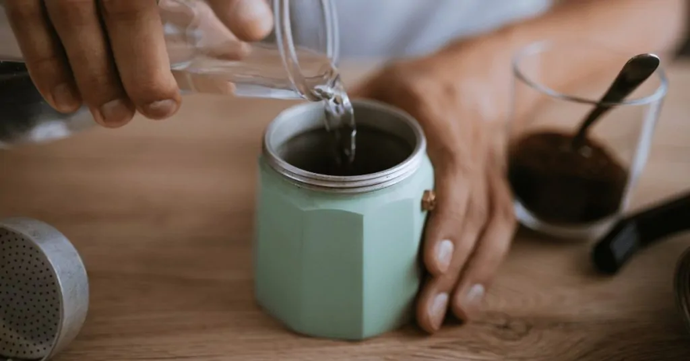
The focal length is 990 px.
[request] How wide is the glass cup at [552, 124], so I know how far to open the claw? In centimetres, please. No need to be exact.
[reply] 7 cm
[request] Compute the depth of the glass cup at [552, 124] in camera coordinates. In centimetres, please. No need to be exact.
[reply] 55 cm
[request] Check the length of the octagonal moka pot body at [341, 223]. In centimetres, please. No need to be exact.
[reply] 11 cm
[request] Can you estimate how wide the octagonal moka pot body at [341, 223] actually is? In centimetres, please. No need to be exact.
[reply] 7 cm
